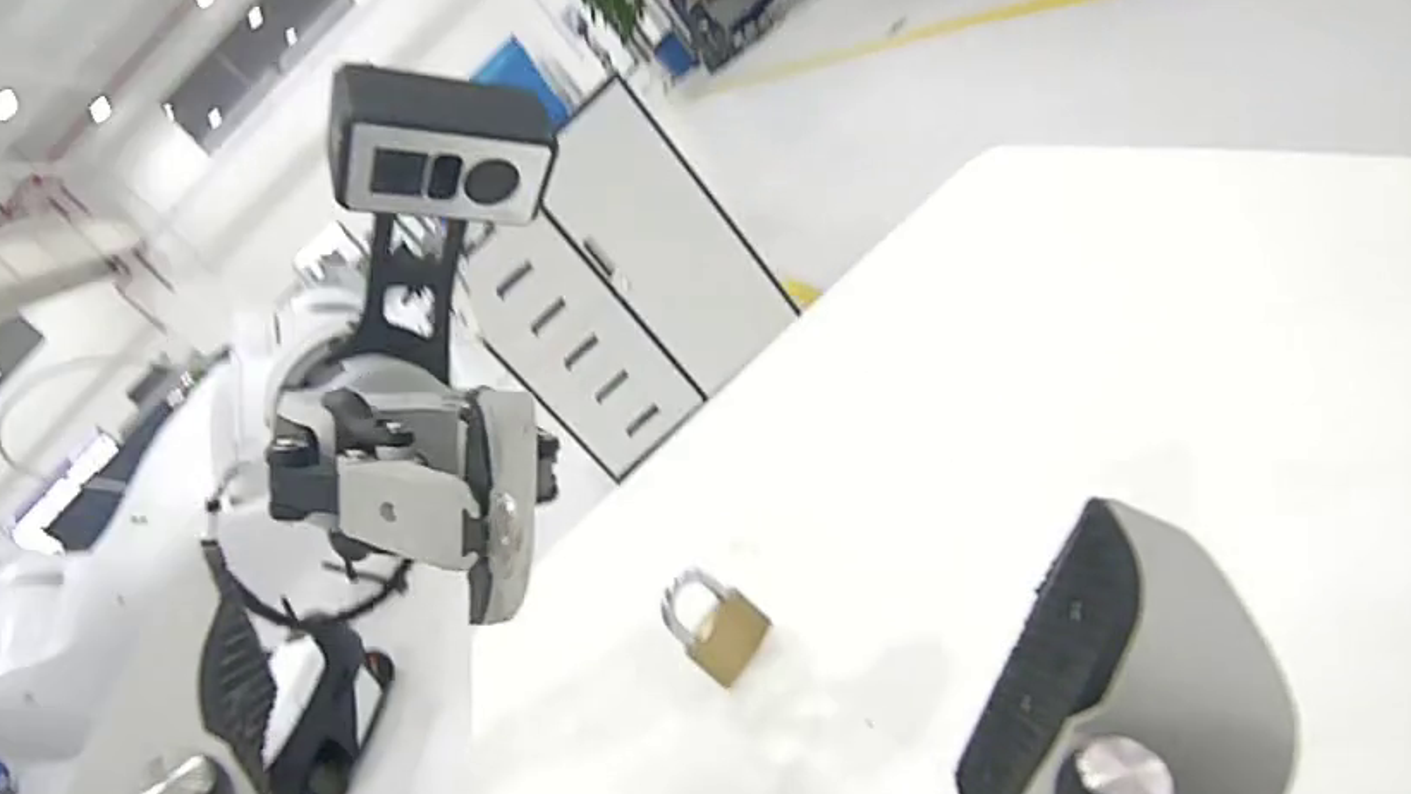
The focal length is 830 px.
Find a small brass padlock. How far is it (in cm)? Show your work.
Position in the image: (719, 629)
Edges: (671, 580), (752, 661)
Size in the image = √((752 - 671)² + (661 - 580)²) = 115 px
True size ≈ 6.0 cm
Distance = focal length · true size / size in the image = 830 · 6.0 / 115 = 43.3 cm
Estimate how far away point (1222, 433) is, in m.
0.321
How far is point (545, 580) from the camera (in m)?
0.701
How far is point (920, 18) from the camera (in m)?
3.921
